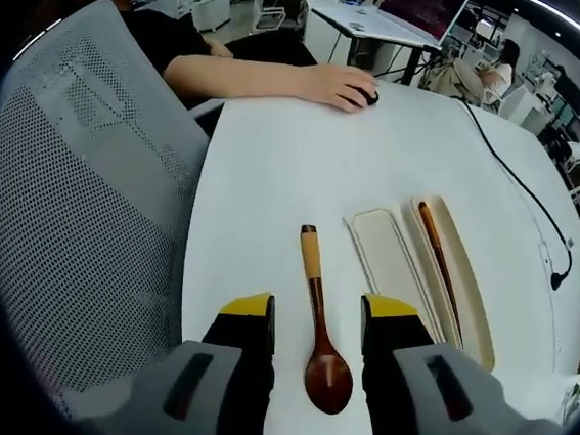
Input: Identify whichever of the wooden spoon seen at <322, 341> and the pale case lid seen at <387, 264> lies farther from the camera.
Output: the pale case lid
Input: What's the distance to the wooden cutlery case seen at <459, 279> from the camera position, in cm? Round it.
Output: 18 cm
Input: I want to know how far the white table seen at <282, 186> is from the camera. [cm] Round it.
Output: 24 cm
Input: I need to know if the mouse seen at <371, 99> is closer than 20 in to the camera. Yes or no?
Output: yes
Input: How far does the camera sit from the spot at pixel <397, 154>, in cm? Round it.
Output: 28 cm
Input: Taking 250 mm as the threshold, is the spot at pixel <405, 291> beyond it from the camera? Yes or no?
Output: no
